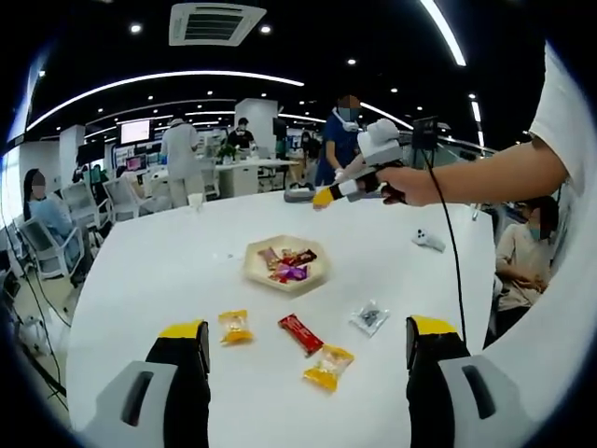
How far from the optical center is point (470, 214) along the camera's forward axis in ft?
3.532

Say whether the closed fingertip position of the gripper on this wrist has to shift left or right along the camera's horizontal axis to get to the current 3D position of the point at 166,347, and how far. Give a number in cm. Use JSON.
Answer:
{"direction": "left", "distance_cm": 6.3}

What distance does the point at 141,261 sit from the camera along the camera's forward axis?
42.5cm

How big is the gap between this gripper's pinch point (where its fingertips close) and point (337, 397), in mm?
192

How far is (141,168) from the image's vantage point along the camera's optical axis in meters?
1.906

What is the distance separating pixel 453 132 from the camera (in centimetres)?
426.5

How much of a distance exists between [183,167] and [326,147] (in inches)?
60.60

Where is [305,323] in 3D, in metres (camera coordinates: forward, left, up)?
(0.319, -0.003, -0.165)

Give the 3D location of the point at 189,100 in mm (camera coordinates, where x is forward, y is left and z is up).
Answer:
(3979, 3200, 3609)

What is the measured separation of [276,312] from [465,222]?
116.3 cm

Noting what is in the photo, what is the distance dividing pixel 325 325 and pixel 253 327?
125 millimetres

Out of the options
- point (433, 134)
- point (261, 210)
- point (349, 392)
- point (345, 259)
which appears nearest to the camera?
point (349, 392)

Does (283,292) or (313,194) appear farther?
(313,194)

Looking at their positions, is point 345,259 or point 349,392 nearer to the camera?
point 349,392

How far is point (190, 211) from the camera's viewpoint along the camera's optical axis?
818mm

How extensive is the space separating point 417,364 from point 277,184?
4.383 meters

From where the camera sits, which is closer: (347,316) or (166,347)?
(166,347)

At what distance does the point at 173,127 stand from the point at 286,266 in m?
2.171

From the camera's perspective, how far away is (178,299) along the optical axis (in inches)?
13.14

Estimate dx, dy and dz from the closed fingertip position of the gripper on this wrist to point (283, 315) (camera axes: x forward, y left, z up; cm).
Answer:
(20.9, 3.5, -10.6)

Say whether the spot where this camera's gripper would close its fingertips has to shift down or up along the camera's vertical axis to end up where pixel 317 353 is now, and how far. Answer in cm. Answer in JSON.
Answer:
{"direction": "down", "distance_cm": 14.1}

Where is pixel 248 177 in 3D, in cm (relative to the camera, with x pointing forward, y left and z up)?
(277.7, 81.8, 75.8)

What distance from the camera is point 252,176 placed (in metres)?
2.809

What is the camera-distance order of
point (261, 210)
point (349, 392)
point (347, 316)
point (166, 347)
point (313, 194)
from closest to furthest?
point (166, 347) → point (349, 392) → point (347, 316) → point (261, 210) → point (313, 194)

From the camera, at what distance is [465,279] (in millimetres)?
414

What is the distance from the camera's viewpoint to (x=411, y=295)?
0.380 m

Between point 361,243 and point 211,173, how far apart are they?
233.4 centimetres
